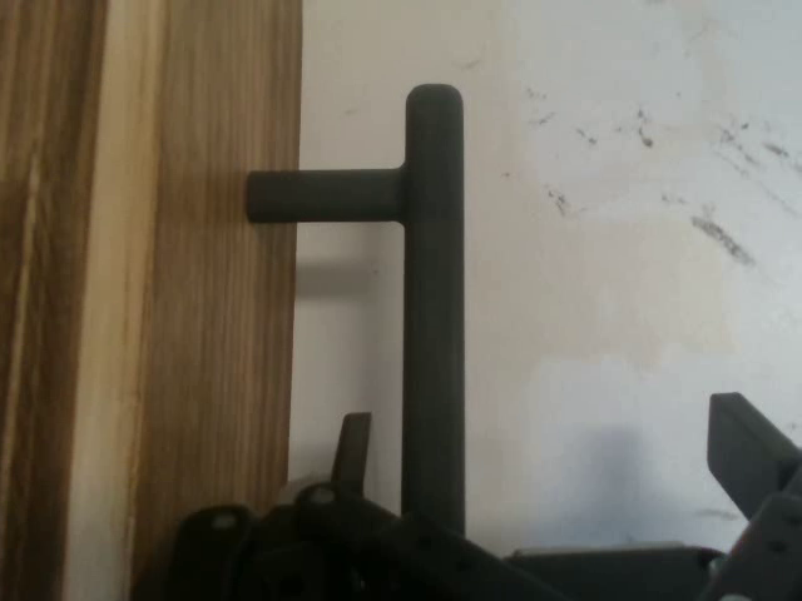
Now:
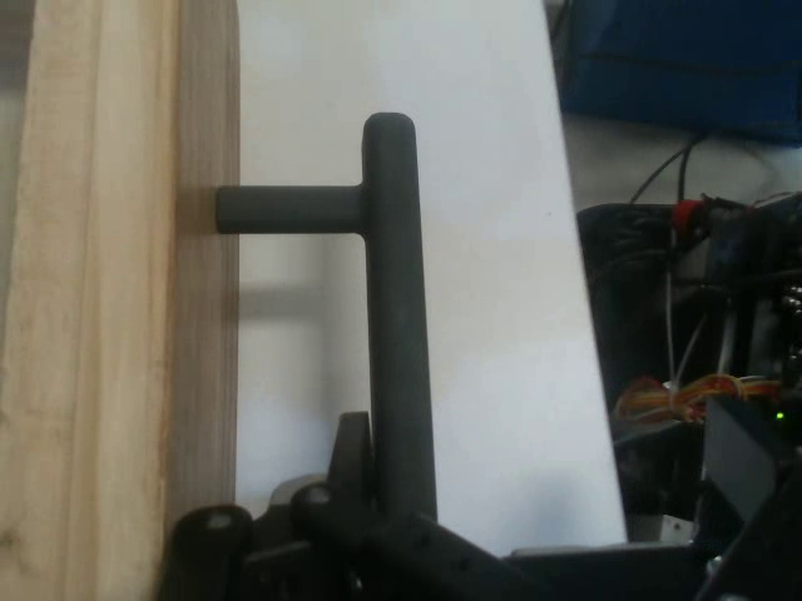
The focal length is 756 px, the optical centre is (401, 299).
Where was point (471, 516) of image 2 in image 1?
out of view
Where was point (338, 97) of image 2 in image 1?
out of view
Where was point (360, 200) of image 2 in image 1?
moved
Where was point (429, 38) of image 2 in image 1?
out of view
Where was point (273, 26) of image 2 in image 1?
out of view
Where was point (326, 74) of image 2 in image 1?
out of view
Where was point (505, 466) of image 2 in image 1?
out of view
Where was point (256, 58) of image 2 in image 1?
out of view
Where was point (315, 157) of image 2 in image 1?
out of view
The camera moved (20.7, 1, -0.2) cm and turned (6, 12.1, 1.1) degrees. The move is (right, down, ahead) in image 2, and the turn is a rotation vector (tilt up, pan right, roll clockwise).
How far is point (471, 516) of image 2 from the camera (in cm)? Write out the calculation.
Same point in image 1: out of view, so can't triangulate
Estimated depth ≈ 26.1 cm
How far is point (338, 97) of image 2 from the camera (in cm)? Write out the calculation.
Same point in image 1: out of view, so can't triangulate
Estimated depth ≈ 30.2 cm
